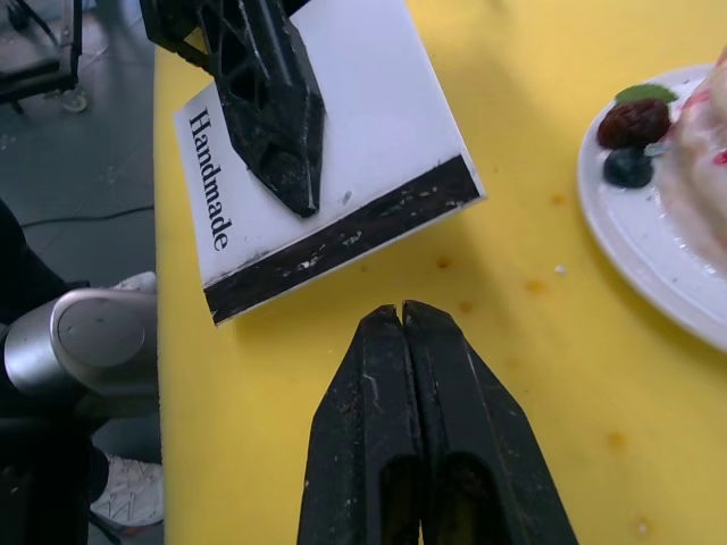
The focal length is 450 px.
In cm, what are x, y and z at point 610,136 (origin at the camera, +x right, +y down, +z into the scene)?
(8.1, -4.3, 14.3)

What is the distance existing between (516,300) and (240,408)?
0.088 metres

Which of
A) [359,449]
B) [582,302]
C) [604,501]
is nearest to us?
[359,449]

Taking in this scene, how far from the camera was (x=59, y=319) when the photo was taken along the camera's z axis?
0.271 m

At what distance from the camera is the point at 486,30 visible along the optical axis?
0.655 feet

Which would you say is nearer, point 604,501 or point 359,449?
point 359,449

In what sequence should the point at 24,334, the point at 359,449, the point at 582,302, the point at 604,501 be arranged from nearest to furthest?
the point at 359,449
the point at 604,501
the point at 582,302
the point at 24,334

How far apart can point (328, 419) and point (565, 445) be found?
7.8 cm

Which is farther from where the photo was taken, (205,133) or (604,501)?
(205,133)

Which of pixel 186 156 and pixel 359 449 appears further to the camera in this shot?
pixel 186 156

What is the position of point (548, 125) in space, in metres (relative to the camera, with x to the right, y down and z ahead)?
(0.070, -0.055, 0.169)

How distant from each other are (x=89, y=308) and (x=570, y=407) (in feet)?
0.944

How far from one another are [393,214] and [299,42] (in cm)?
5.6

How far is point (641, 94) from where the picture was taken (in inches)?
5.73

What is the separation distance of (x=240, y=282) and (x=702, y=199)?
0.426 ft

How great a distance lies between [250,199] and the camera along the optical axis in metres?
0.128

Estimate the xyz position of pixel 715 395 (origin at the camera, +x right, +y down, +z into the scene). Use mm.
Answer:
(93, 33, 116)

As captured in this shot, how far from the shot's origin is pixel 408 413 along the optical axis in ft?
0.211

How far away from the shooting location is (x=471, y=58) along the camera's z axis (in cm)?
19.2

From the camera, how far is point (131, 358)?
0.290 m

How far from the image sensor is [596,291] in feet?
0.442

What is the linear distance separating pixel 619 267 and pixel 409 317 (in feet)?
0.257

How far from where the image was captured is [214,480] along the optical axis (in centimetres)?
11.9
